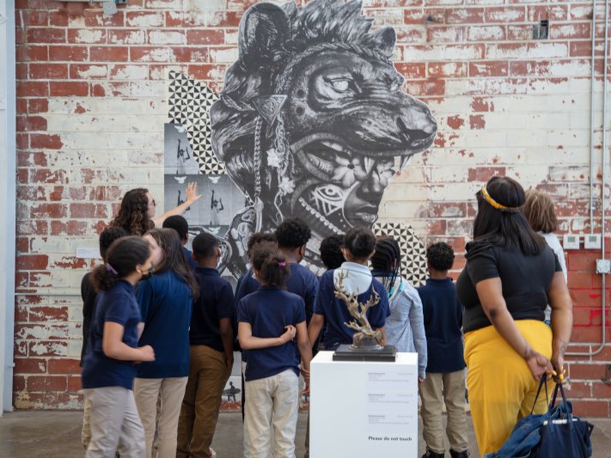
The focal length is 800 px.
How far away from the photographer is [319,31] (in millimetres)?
7058

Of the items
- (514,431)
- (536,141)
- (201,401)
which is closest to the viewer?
(514,431)

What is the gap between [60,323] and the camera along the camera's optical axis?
7.15 meters

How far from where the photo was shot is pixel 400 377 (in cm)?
384

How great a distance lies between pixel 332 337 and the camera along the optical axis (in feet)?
16.1

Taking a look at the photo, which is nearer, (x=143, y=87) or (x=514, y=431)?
(x=514, y=431)

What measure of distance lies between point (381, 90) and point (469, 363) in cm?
364

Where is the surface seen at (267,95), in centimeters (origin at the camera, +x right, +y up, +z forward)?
(-34, 118, 711)

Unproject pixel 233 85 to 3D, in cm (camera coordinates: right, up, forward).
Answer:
(-64, 127, 710)

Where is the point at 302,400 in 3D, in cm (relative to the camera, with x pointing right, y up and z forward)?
(-2, -149, 695)

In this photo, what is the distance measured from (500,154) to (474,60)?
0.85 m

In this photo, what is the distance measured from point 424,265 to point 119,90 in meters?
3.12

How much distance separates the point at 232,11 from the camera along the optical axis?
23.2ft

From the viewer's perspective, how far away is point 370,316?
4.74 meters

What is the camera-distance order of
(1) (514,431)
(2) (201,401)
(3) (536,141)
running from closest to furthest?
(1) (514,431)
(2) (201,401)
(3) (536,141)

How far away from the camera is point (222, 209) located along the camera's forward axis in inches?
279

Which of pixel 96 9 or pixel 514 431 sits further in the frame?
pixel 96 9

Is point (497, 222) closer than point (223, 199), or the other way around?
point (497, 222)

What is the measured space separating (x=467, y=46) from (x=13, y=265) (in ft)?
14.6

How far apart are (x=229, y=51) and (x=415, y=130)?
1.79m

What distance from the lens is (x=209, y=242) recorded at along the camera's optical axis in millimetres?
5223

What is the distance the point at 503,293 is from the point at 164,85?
4264mm

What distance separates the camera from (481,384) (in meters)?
3.78
